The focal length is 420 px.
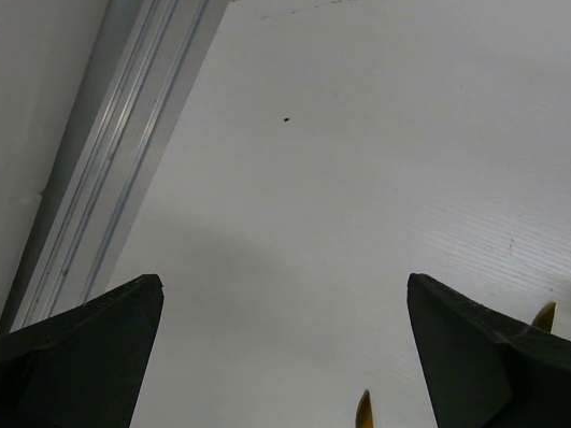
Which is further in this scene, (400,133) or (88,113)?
(88,113)

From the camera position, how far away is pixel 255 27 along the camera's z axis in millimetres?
386

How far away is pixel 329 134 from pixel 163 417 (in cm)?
28.7

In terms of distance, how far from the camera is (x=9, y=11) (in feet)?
1.18

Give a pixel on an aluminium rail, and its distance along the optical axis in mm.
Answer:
(112, 156), 423 mm

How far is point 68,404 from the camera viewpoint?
0.298ft

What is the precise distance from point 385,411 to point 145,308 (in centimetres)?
26.5

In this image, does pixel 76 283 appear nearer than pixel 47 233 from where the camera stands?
Yes

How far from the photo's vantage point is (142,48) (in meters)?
0.43

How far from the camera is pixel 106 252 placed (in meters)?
0.41

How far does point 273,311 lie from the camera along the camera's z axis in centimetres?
35.6

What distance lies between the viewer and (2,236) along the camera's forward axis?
1.405ft

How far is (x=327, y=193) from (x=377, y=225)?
0.05 m

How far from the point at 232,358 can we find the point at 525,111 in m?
0.32

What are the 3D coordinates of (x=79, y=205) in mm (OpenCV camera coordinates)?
(-205, -8, 424)

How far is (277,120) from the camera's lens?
0.37m

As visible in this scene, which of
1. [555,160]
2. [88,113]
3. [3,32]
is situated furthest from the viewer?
[88,113]

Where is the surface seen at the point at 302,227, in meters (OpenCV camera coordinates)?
(0.015, 0.012, 0.359)
